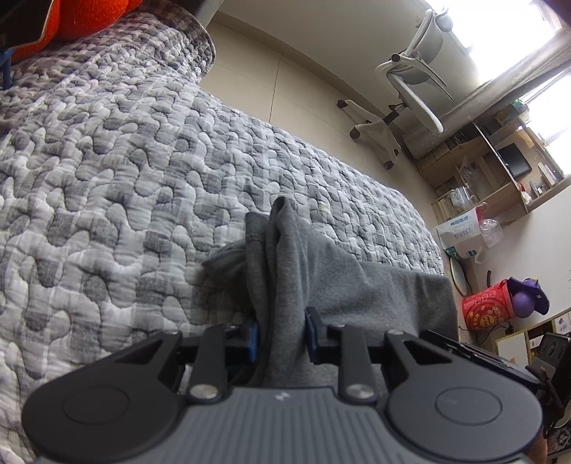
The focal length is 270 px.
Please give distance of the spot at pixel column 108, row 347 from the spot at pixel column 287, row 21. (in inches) About 81.4 inches apart.
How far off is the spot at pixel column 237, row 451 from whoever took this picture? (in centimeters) Looks like 4.2 centimeters.
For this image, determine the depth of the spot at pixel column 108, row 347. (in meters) The camera is 0.112 meters from the spot at pixel column 108, row 347.
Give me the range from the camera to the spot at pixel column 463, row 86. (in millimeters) It's about 1495 millimeters away.
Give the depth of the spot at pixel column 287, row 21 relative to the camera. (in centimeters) 134.5 centimeters or so.
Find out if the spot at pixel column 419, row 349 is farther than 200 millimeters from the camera No
